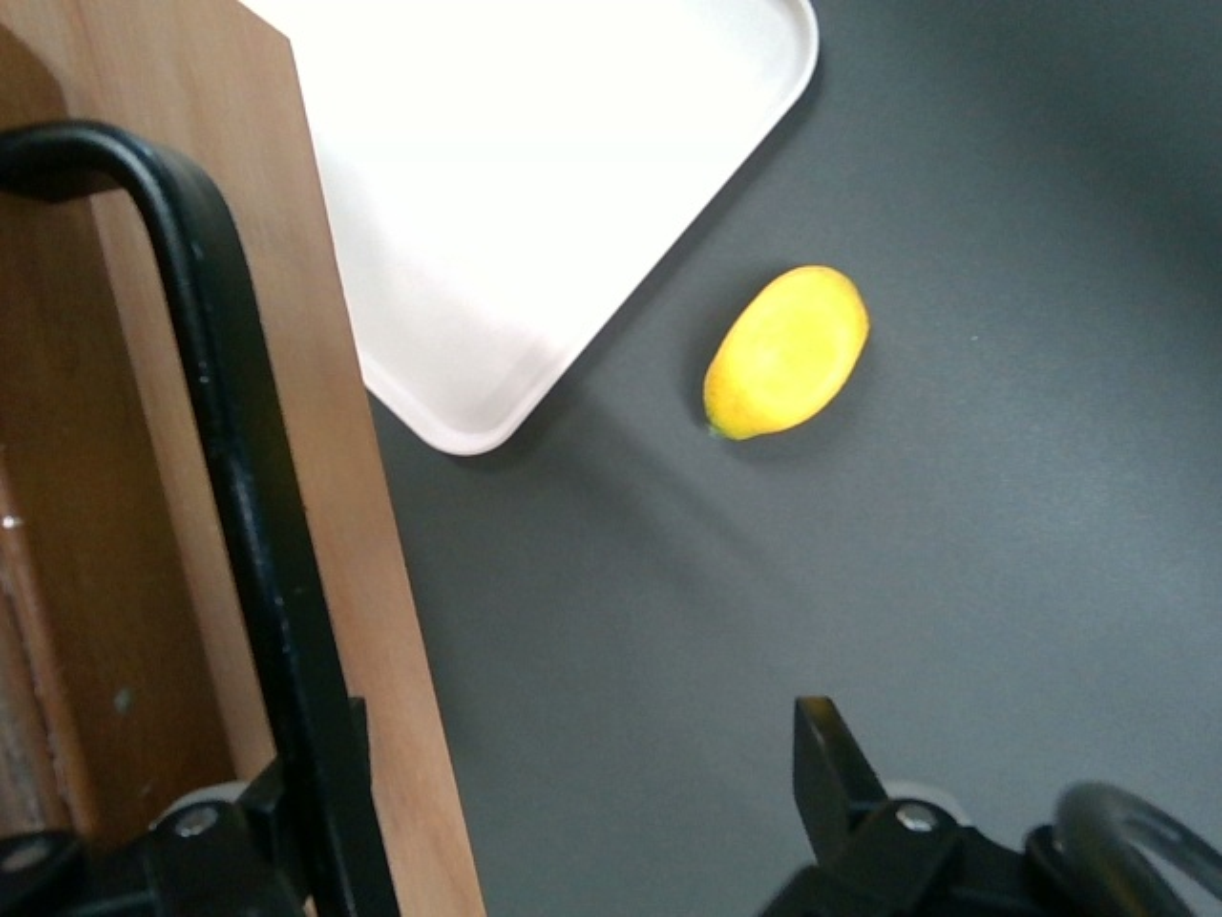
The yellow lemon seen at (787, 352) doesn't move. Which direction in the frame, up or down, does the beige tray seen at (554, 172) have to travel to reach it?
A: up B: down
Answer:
B: down
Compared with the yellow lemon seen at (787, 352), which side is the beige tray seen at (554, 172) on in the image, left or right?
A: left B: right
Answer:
A: left
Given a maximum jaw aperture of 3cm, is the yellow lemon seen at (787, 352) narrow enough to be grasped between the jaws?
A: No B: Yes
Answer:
A: No
